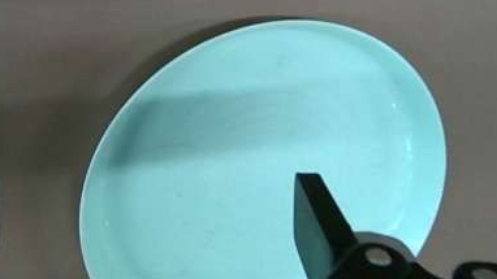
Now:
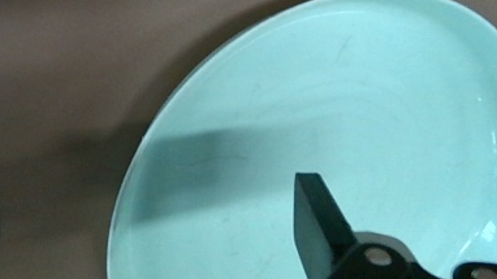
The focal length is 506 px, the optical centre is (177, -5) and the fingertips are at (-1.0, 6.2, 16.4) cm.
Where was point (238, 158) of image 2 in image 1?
[190, 147]
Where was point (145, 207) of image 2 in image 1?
[114, 177]
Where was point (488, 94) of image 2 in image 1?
[404, 111]
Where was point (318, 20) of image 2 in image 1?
[259, 40]
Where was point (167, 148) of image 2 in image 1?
[131, 133]
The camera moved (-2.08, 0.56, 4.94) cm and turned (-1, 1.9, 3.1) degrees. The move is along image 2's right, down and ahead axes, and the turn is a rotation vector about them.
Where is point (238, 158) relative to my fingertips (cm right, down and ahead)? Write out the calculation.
Same point in image 1: (190, 147)
Lens distortion: small
With the camera's turn undone = (190, 147) rotated by (1, -1.9, -3.1) degrees = (181, 137)
Shift in x = 181 - 238 = -57 px
Pixels from centre = 181 - 177 = 4 px
Depth = (focal length * move right - pixels from centre * move ahead) / shift = (506 * (-2.08) - 4 * 4.94) / (-57) = (-1052.48 - 19.76) / (-57) = -1072.24 / (-57) = 18.8 cm
Right of the camera = (x - centre x) * depth / focal length = (238 - 177) * 18.8 / 506 = 2.3 cm
Down from the camera = (y - centre y) * depth / focal length = (158 - (-5)) * 18.8 / 506 = 6.1 cm
From the fingertips = (right, down, depth) - fingertips = (2.3, 6.1, 18.8) - (-1.0, 6.2, 16.4) = (3.3, -0.1, 2.4) cm
Between the fingers? no
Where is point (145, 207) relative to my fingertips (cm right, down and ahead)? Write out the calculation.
Same point in image 1: (114, 177)
Lens distortion: small
With the camera's turn undone = (114, 177) rotated by (1, -1.9, -3.1) degrees = (107, 171)
Shift in x = 107 - 145 = -38 px
Pixels from centre = 107 - 177 = -70 px
Depth = (focal length * move right - pixels from centre * move ahead) / shift = (506 * (-2.08) - (-70) * 4.94) / (-38) = (-1052.48 - (-345.8)) / (-38) = -706.68 / (-38) = 18.6 cm
Right of the camera = (x - centre x) * depth / focal length = (145 - 177) * 18.6 / 506 = -1.2 cm
Down from the camera = (y - centre y) * depth / focal length = (207 - (-5)) * 18.6 / 506 = 7.8 cm
From the fingertips = (right, down, depth) - fingertips = (-1.2, 7.8, 18.6) - (-1.0, 6.2, 16.4) = (-0.2, 1.6, 2.2) cm
Between the fingers? no
